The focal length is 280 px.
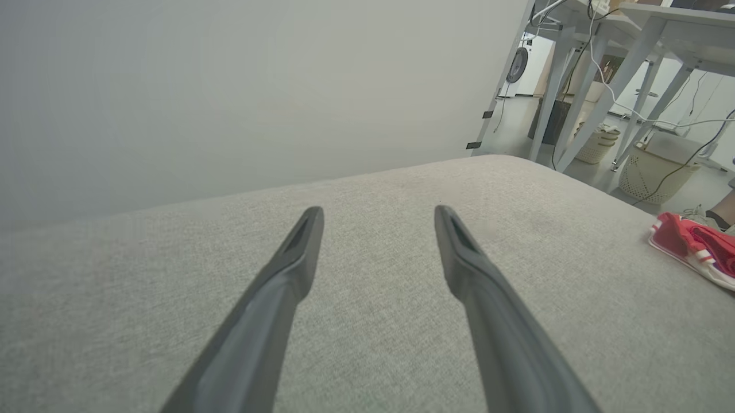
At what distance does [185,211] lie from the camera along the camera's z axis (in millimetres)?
252

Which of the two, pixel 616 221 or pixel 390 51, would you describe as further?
pixel 390 51

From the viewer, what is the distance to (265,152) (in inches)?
19.92

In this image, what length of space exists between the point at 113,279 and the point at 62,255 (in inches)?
2.08

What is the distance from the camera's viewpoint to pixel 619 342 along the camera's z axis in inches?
7.46

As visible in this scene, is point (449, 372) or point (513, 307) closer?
point (513, 307)

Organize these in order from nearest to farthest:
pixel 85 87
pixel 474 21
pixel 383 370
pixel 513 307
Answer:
pixel 513 307
pixel 383 370
pixel 85 87
pixel 474 21

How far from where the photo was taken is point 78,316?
147 millimetres

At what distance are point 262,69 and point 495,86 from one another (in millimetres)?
605

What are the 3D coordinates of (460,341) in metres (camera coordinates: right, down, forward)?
(0.058, 0.088, 0.170)

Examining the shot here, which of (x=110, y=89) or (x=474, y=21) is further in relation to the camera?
(x=474, y=21)

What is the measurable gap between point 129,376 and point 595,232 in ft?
1.418

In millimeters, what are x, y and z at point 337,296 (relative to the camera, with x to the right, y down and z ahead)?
(-19, 66, 185)

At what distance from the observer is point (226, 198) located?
287 mm

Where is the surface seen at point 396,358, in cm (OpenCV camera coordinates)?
(1.7, 9.0, 15.5)

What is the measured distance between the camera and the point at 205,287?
0.581 ft

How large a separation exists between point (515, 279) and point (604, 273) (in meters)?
0.105

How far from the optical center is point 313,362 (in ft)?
0.479

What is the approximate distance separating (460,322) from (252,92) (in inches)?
17.15

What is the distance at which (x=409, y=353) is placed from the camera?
0.520ft

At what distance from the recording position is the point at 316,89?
0.495 metres

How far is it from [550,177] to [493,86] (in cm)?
37.2

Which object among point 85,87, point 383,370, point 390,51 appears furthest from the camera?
point 390,51
